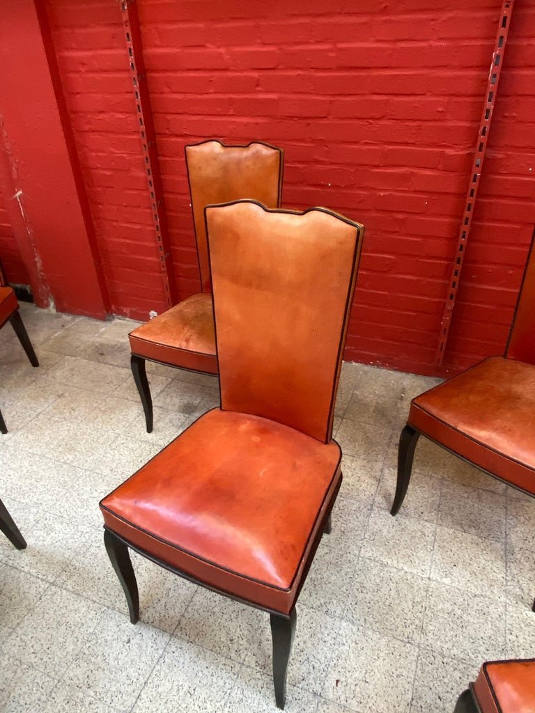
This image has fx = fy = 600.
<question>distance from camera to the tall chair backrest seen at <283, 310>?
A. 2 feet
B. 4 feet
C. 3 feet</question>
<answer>B. 4 feet</answer>
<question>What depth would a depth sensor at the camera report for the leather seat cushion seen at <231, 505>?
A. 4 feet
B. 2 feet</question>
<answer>A. 4 feet</answer>
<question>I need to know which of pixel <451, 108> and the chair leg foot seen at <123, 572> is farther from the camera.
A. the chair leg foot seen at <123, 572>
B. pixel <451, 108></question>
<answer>B. pixel <451, 108></answer>
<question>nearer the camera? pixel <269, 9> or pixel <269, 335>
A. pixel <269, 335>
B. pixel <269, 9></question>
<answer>A. pixel <269, 335></answer>
